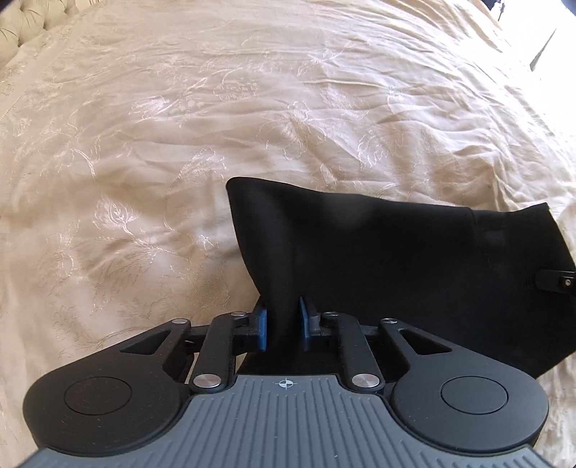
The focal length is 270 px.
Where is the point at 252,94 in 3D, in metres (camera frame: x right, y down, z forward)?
(-0.039, -0.169, 0.277)

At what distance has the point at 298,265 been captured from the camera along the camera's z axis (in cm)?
14.6

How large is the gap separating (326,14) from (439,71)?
325mm

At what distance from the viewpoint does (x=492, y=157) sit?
23.8 centimetres

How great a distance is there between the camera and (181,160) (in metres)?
0.231

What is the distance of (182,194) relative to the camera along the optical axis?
0.706 feet

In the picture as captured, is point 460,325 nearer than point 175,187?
Yes

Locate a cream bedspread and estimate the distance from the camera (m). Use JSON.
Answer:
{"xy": [179, 126], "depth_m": 0.254}

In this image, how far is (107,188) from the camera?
220 millimetres

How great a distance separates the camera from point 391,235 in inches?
6.03

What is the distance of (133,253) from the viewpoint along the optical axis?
0.189m

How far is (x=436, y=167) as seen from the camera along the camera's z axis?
0.242 metres

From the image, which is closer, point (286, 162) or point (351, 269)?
point (351, 269)

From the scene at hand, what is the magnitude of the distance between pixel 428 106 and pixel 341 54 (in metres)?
0.160

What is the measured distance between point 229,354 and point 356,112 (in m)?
0.282

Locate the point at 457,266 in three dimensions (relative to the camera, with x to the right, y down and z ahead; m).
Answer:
(0.115, 0.018, 0.152)

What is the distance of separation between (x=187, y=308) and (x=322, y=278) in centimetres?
9.6

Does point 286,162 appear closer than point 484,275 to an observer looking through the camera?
No
